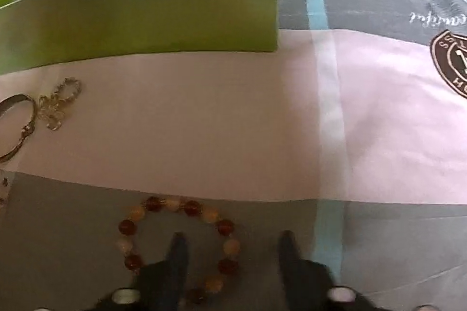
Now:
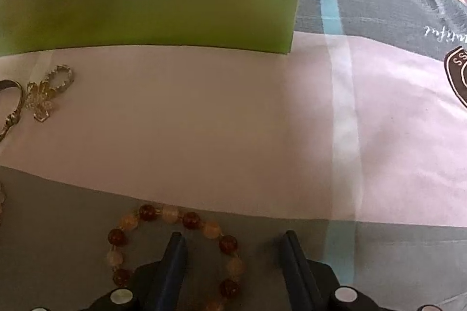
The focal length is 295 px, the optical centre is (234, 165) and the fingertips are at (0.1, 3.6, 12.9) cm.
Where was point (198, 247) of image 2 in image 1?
[198, 233]
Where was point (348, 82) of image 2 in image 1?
[333, 73]
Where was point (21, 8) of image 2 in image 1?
[27, 28]
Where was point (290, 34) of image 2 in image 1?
[275, 34]
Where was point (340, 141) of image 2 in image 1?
[326, 129]
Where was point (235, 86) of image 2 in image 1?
[228, 85]
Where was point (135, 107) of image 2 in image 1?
[139, 111]
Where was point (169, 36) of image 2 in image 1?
[167, 44]
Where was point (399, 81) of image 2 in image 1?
[384, 68]
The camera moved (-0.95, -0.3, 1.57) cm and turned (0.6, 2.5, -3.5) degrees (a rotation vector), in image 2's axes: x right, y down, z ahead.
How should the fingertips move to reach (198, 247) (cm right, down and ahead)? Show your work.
In image 1: (198, 233)
Lens distortion: small
Without the rotation = (198, 233) rotated by (-0.6, -2.5, 3.5) degrees = (181, 234)
Parallax in x = 181 − 198 = -17 px
Pixels from centre = 181 − 234 = -53 px
Depth = (focal length × move right − pixels from centre × move ahead) ÷ parallax = (295 × (-0.95) − (-53) × 1.57) ÷ (-17) = (-280.25 − (-83.21)) ÷ (-17) = -197.04 ÷ (-17) = 11.6 cm
Right of the camera = (x − centre x) × depth ÷ focal length = (198 − 234) × 11.6 ÷ 295 = -1.4 cm
Down from the camera = (y − centre y) × depth ÷ focal length = (247 − 165) × 11.6 ÷ 295 = 3.2 cm
Offset = (right, down, depth) − fingertips = (-1.4, 3.2, 11.6) − (0.1, 3.6, 12.9) = (-1.5, -0.4, -1.3) cm
Between the fingers? yes
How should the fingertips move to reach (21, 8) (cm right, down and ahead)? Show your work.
In image 1: (27, 28)
Lens distortion: too large to triangulate
Depth by eye ≈ 14.2 cm
Right of the camera ≈ -14.7 cm
Down from the camera ≈ -10.8 cm
Offset = (right, down, depth) − fingertips = (-14.7, -10.8, 14.2) − (0.1, 3.6, 12.9) = (-14.8, -14.4, 1.3) cm
Between the fingers? no
